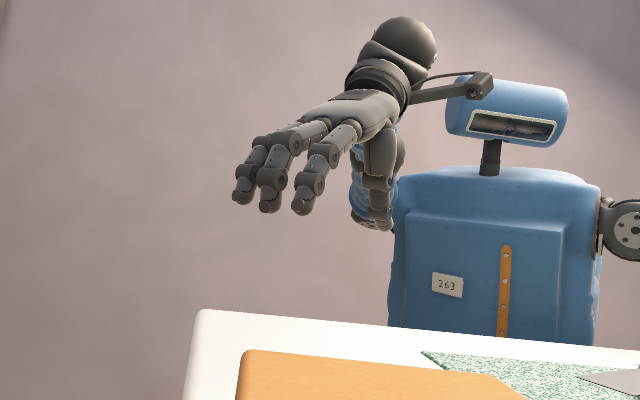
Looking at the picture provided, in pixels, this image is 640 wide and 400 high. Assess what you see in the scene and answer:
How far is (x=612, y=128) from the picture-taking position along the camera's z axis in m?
2.318

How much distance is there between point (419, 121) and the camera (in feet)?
6.875

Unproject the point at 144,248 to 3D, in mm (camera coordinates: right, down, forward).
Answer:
(-679, 188, 1835)

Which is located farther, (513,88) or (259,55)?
(259,55)

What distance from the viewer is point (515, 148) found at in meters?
2.198

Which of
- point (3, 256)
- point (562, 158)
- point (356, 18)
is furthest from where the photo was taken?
point (562, 158)

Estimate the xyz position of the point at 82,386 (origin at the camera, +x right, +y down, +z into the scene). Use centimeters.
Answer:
(-89.0, 69.9, 177.8)

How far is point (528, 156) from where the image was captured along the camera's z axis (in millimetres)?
2213

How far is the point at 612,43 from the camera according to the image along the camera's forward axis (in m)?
2.326

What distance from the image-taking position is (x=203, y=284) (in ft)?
6.171

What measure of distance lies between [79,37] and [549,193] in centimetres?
173.3

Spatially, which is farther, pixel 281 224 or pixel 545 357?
pixel 281 224

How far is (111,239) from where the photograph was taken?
1.809 metres

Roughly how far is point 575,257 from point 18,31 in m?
1.952

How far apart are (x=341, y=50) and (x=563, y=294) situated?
1.459m

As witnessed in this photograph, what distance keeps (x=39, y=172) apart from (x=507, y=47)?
6.726 ft

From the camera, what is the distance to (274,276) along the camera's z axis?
1.943m

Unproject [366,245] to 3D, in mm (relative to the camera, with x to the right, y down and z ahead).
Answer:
(199, 195, 2032)

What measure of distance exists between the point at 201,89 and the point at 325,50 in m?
0.544

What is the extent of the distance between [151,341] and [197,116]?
896 mm

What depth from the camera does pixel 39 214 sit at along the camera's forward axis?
1.757 meters

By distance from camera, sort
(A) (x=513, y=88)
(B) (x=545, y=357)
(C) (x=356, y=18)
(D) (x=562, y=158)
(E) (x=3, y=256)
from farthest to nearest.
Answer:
(D) (x=562, y=158)
(C) (x=356, y=18)
(E) (x=3, y=256)
(A) (x=513, y=88)
(B) (x=545, y=357)

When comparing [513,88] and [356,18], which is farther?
[356,18]
